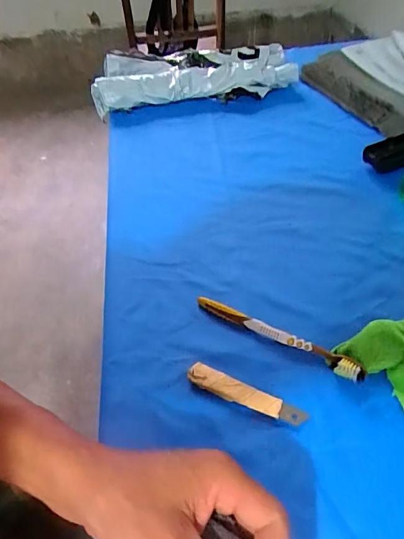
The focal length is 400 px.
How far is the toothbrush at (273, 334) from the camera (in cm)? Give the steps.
Edges: (198, 297), (364, 376)
Physical size across the view ≈ 18.7 cm
Size in pixels = √((364 − 198)² + (376 − 297)²) = 184 px
Distance from the camera = focal length × physical size ÷ size in pixels = 400 × 18.7 ÷ 184 = 40.7 cm
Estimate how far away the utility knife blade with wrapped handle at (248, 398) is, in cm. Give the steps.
Edges: (188, 369), (303, 422)
Physical size across the view ≈ 11.7 cm
Size in pixels = √((303 − 188)² + (422 − 369)²) = 127 px
Distance from the camera = focal length × physical size ÷ size in pixels = 400 × 11.7 ÷ 127 = 36.9 cm
